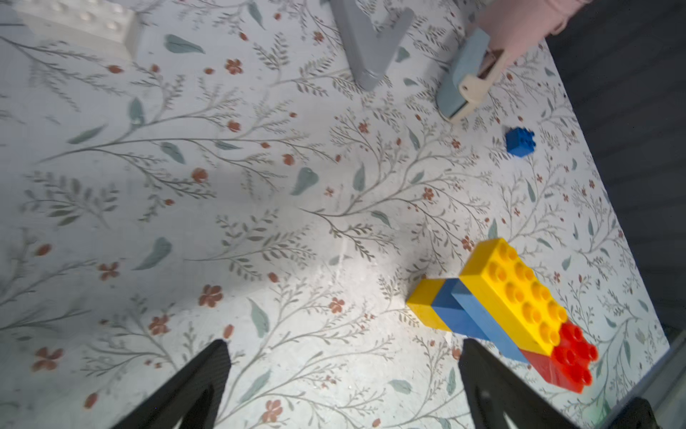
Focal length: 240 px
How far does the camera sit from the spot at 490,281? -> 14.4 cm or so.
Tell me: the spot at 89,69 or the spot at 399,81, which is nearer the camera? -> That's the spot at 89,69.
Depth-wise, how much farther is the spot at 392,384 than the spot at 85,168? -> 4.6 cm behind.
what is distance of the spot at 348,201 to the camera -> 25.0 cm from the camera.
